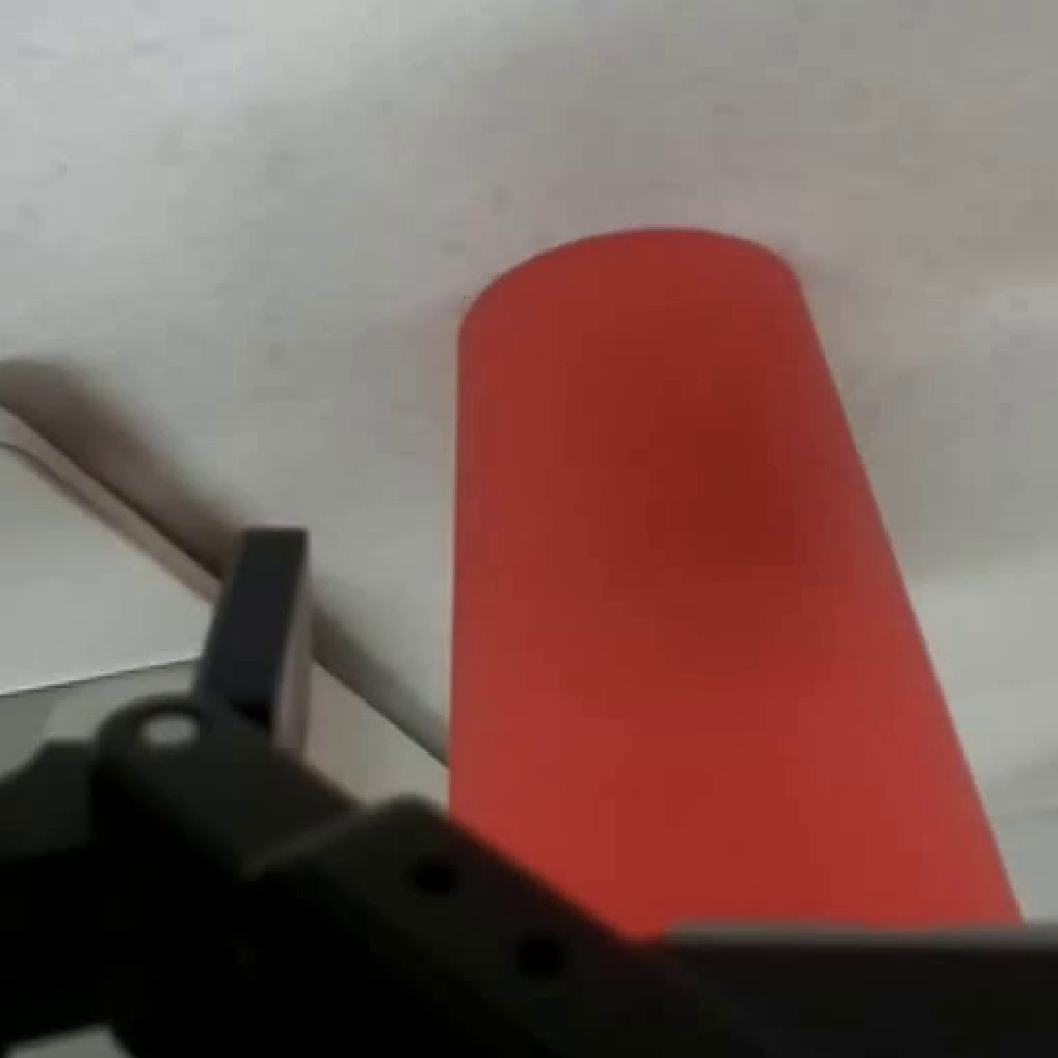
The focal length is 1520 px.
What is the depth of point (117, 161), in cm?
21.4
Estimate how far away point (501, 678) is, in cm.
20.4
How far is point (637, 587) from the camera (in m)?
0.197
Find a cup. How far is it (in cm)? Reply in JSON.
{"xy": [682, 580], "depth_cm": 19.6}
